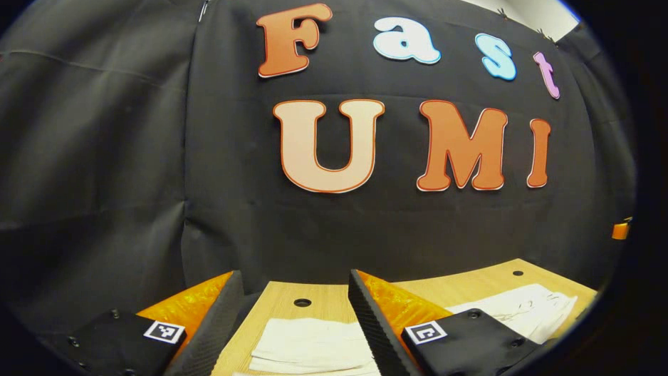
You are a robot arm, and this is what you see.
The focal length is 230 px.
Tell me the distance between the camera and the point at 474,97.
59.1 centimeters
I'd like the distance from the camera to the point at 191,210.
58.6 centimeters
Give me the depth of the point at 417,275.
77.5 centimeters
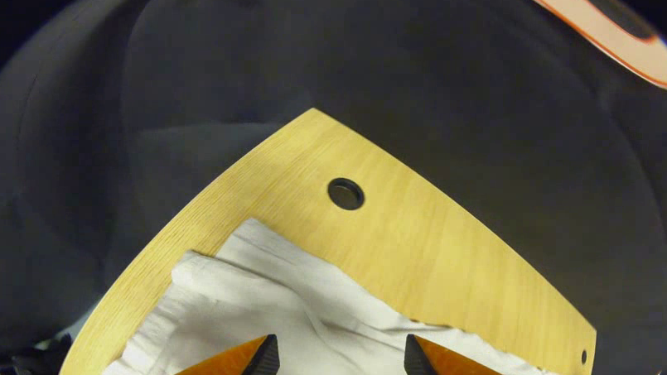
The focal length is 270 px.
Tell me the distance between the camera and the point at 344,164.
39.0 centimeters
I'd like the distance from the camera to the point at 335,317.
23.1 centimeters
Give me the depth of the point at 441,288.
31.3 centimeters
